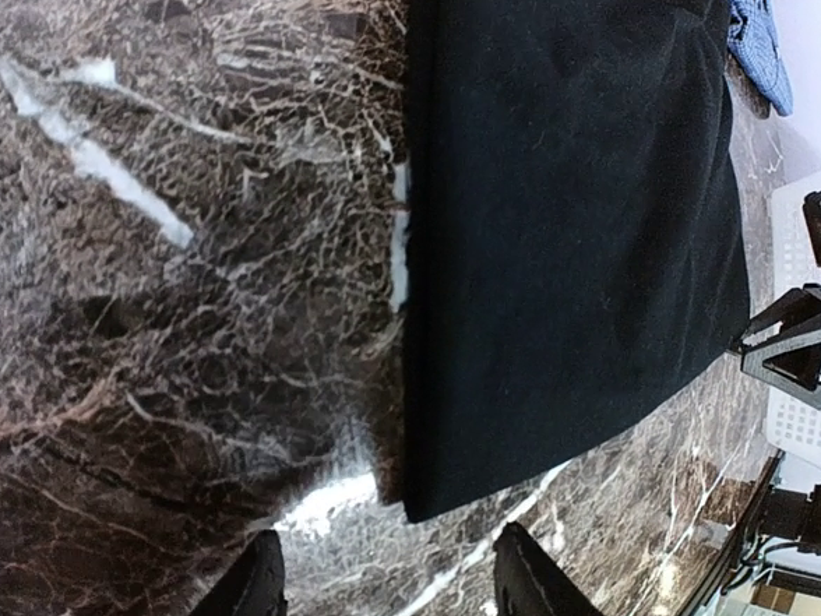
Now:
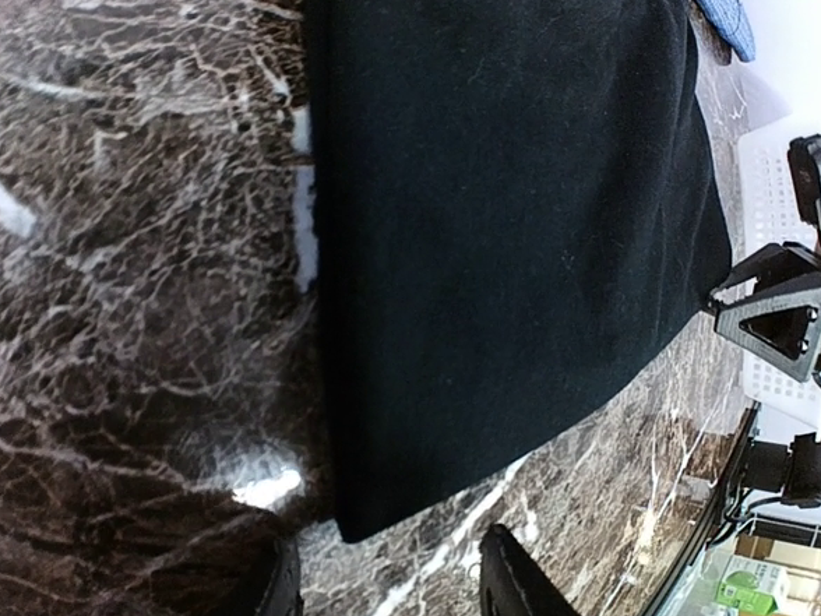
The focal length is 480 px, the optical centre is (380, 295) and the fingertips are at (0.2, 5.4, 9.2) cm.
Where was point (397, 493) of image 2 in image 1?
[455, 482]
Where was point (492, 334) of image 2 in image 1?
[541, 357]
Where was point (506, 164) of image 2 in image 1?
[559, 217]
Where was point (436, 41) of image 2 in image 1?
[510, 116]
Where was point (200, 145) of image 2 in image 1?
[324, 189]
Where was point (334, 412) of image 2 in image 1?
[410, 411]
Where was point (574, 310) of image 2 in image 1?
[608, 344]
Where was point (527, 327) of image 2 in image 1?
[569, 354]
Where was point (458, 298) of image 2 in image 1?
[517, 325]
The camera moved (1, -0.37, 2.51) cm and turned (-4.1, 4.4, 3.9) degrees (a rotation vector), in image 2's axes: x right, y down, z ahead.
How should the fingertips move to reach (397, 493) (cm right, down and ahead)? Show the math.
Same point in image 1: (455, 482)
Lens distortion: small
Corrected for the turn = (455, 482) rotated by (4.1, -4.4, -3.9) degrees = (427, 438)
Shift in y = 438 - 493 = -55 px
Pixels from centre = 438 - 295 = 143 px
Depth = (focal length * move down - pixels from centre * move ahead) / shift = (480 * (-0.37) - 143 * 2.51) / (-55) = (-177.6 - 358.93) / (-55) = -536.53 / (-55) = 9.8 cm
Right of the camera: about 0.4 cm
Down from the camera: about 4.3 cm
From the fingertips = (right, down, depth) - fingertips = (0.4, 4.3, 9.8) - (0.2, 5.4, 9.2) = (0.2, -1.1, 0.6) cm
If I closed now, would that point be between the fingertips? maybe
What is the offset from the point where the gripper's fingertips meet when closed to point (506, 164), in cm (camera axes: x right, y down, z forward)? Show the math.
Same point in image 1: (559, 217)
Lens distortion: small
Corrected for the turn = (559, 217) rotated by (4.1, -4.4, -3.9) degrees = (514, 173)
Shift in y = 173 - 164 = 9 px, too small to triangulate
Estimated depth: about 12.2 cm
Right of the camera: about 3.4 cm
Down from the camera: about -3.5 cm
From the fingertips = (right, down, depth) - fingertips = (3.4, -3.5, 12.2) - (0.2, 5.4, 9.2) = (3.2, -8.9, 3.0) cm
If I closed now, would that point be between the fingertips? no
